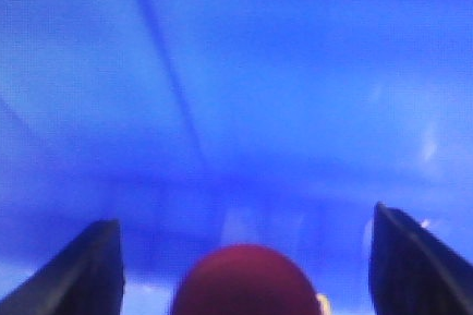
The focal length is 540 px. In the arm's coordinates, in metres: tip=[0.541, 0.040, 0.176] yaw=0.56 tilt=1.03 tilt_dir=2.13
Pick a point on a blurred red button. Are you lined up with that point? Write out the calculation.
Blurred red button: pixel (241, 314)
Where the gripper would land if lowered vertically: (249, 305)
Offset right in the picture ≈ -0.002 m
Offset up in the picture ≈ -0.002 m
Picture right, in the arm's axes = (cos(yaw), sin(yaw)) = (cos(0.56), sin(0.56)) = (0.847, 0.531)
Picture up, in the arm's axes = (-sin(yaw), cos(yaw)) = (-0.531, 0.847)
Move = offset right × picture right + offset up × picture up = -0.002 × (0.847, 0.531) + (-0.002) × (-0.531, 0.847) = (-0.001, -0.003) m
New position = tip + move = (0.541, 0.040) + (-0.001, -0.003) = (0.540, 0.037) m
Length of the move = √((-0.001)² + (-0.003)²) = 0.003 m
Lined up (within 0.02 m)? 0.003 < 0.02, so yes
